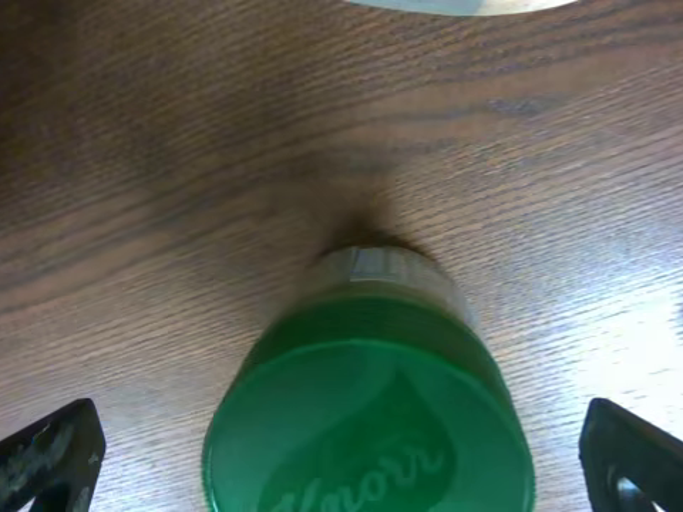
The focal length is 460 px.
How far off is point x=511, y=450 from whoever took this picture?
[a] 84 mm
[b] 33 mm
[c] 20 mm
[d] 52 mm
a

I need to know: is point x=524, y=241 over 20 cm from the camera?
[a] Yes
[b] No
b

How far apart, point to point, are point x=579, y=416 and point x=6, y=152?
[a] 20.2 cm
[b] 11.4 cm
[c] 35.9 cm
a

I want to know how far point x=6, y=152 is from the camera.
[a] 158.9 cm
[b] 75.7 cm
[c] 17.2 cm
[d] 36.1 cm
c

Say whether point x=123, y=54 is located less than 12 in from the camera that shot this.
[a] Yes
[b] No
a

